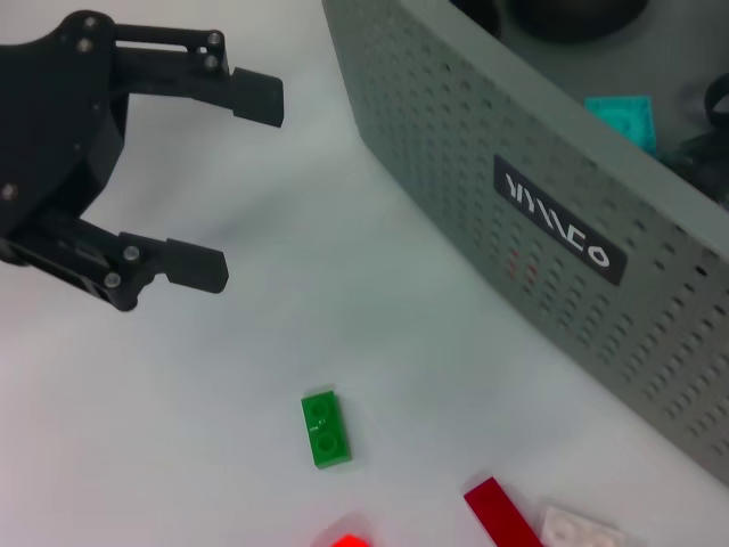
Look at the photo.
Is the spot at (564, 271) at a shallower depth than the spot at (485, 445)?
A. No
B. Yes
B.
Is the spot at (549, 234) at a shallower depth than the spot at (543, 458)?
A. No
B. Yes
B.
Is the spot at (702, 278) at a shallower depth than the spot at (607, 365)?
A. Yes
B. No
A.
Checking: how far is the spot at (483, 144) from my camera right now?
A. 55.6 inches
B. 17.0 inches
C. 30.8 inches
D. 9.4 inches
D.
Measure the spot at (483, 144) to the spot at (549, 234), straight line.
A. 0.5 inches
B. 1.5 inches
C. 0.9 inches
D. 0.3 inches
B.
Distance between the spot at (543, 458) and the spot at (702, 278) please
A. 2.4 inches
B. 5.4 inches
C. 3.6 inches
B.
